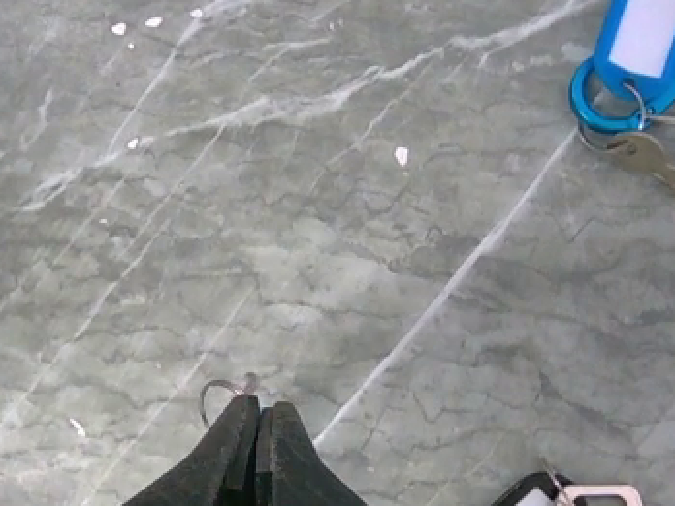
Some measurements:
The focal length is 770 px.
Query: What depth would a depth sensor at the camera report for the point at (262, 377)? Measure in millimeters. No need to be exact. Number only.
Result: 215
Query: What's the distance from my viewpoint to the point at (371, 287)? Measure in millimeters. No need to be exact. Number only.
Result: 215
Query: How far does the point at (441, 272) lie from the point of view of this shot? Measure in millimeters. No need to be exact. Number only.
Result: 214
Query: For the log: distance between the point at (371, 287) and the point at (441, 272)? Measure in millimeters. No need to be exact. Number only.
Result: 20
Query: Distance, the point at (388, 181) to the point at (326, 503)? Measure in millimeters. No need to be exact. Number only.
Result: 135
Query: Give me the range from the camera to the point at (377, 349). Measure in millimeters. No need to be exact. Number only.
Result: 212
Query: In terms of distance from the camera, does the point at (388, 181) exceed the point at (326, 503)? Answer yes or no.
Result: Yes
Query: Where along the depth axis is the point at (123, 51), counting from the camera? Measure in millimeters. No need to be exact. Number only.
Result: 231
